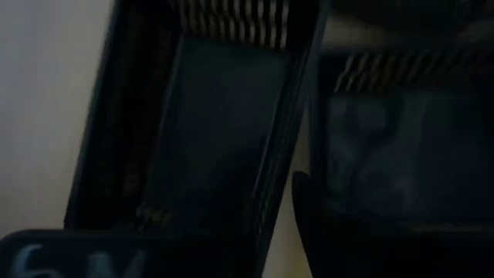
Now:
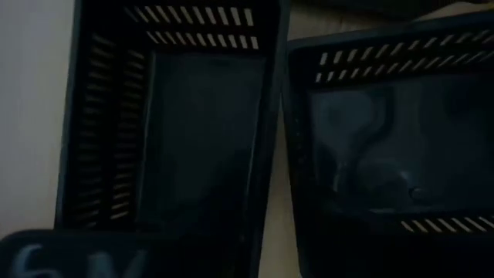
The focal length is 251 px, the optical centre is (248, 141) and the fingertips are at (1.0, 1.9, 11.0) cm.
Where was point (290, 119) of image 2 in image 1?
[314, 124]
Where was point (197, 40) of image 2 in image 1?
[228, 29]
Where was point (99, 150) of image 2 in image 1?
[118, 130]
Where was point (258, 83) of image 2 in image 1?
[280, 81]
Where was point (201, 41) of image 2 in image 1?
[232, 30]
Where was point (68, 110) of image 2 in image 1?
[97, 88]
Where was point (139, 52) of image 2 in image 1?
[170, 34]
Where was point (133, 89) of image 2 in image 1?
[158, 70]
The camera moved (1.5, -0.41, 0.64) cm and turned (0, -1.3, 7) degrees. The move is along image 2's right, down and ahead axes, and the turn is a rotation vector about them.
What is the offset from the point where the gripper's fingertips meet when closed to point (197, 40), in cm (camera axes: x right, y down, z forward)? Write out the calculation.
In image 1: (228, 29)
Lens distortion: small
With the camera's turn undone = (228, 29) rotated by (0, 1.3, -7) degrees = (220, 32)
Disparity in x = 220 - 197 = 23 px
Pixels from centre = 220 - 248 = -28 px
Depth = (focal length * move right - pixels from centre * move ahead) / disparity = (251 * 1.5 - (-28) * 0.64) / 23 = (376.5 - (-17.92)) / 23 = 394.42 / 23 = 17.1 cm
Right of the camera = (x - centre x) * depth / focal length = (197 - 248) * 17.1 / 251 = -3.5 cm
Down from the camera = (y - centre y) * depth / focal length = (40 - 141) * 17.1 / 251 = -6.9 cm
From the fingertips = (right, down, depth) - fingertips = (-3.5, -6.9, 17.1) - (1.0, 1.9, 11.0) = (-4.5, -8.8, 6.1) cm
Between the fingers? no
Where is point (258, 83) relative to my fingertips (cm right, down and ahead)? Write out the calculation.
In image 1: (280, 81)
Lens distortion: small
With the camera's turn undone = (280, 81) rotated by (0, 1.3, -7) degrees = (278, 77)
Disparity in x = 278 - 258 = 20 px
Pixels from centre = 278 - 248 = 30 px
Depth = (focal length * move right - pixels from centre * move ahead) / disparity = (251 * 1.5 - 30 * 0.64) / 20 = (376.5 - 19.2) / 20 = 357.3 / 20 = 17.9 cm
Right of the camera = (x - centre x) * depth / focal length = (258 - 248) * 17.9 / 251 = 0.7 cm
Down from the camera = (y - centre y) * depth / focal length = (83 - 141) * 17.9 / 251 = -4.1 cm
From the fingertips = (right, down, depth) - fingertips = (0.7, -4.1, 17.9) - (1.0, 1.9, 11.0) = (-0.3, -6.0, 6.9) cm
Between the fingers? no
